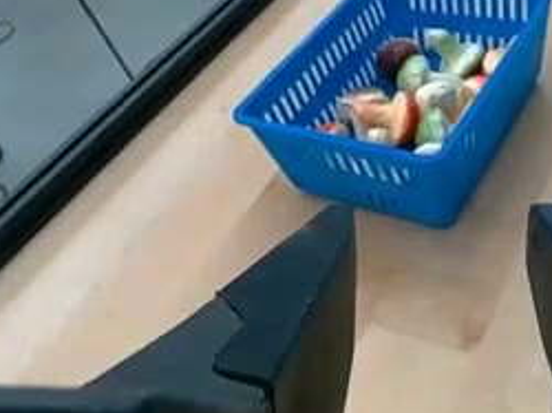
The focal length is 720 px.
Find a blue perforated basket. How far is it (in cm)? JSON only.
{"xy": [482, 3], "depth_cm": 40.3}
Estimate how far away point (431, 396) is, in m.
0.268
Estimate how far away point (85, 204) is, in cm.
40.3
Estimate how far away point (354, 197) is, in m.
0.347
